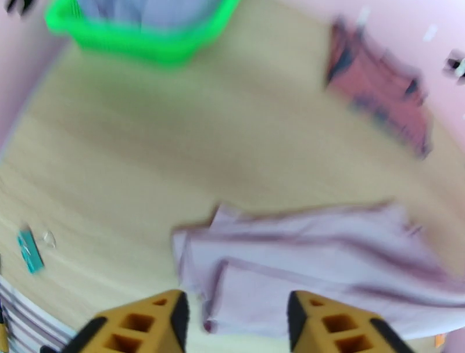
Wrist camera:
Quick check: fingertips to the cloth at column 364, row 258, along the approach axis, how far? (in mm) Number only.
168

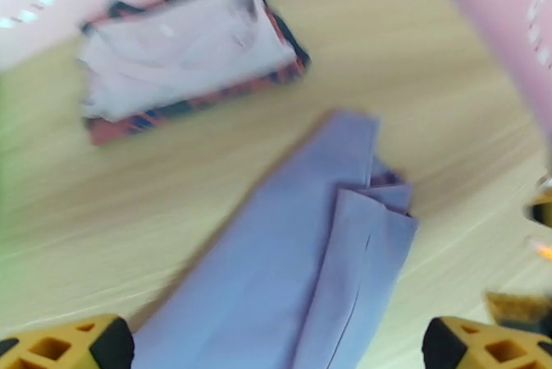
Quick check: fingertips to the ribbed mauve cloth at column 266, row 329, along the approach axis, how far? (in mm) Number only.
157

